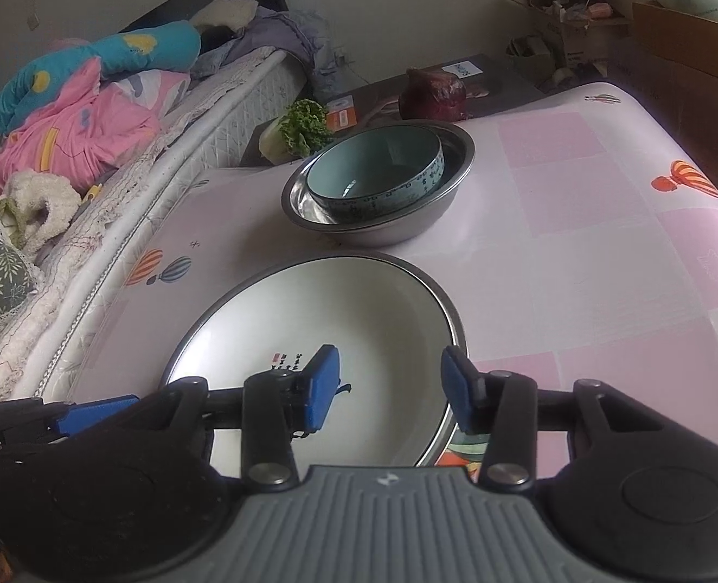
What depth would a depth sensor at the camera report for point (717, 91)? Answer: approx. 493 mm
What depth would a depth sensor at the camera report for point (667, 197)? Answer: approx. 250 mm
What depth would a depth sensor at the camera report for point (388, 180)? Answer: approx. 344 mm
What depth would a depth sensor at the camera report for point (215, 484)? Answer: approx. 54 mm
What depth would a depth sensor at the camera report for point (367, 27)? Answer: approx. 1517 mm
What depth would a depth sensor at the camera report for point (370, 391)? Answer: approx. 226 mm
